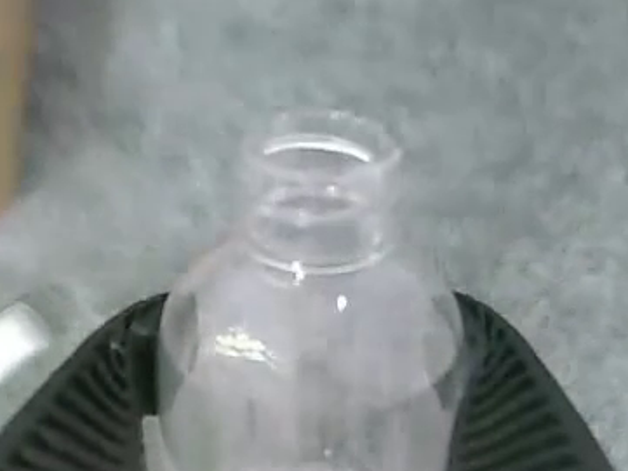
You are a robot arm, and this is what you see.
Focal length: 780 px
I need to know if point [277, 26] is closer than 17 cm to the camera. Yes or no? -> No.
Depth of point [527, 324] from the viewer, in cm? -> I'd say 27.8 cm.
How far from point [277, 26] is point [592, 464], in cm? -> 18.6 cm
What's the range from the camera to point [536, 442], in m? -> 0.098 m, roughly.
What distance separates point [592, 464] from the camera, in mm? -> 92 mm from the camera.
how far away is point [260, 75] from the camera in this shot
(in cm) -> Close to 24.8 cm.
